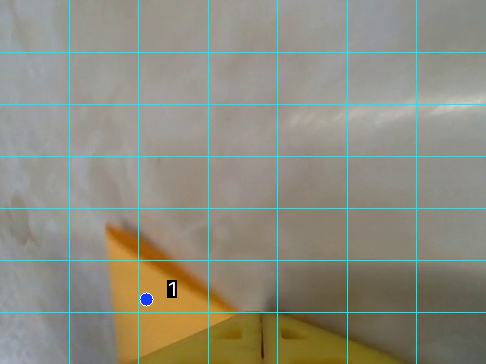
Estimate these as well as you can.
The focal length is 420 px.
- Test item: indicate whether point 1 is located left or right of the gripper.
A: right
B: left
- B
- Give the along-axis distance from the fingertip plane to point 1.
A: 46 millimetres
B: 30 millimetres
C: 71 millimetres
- B
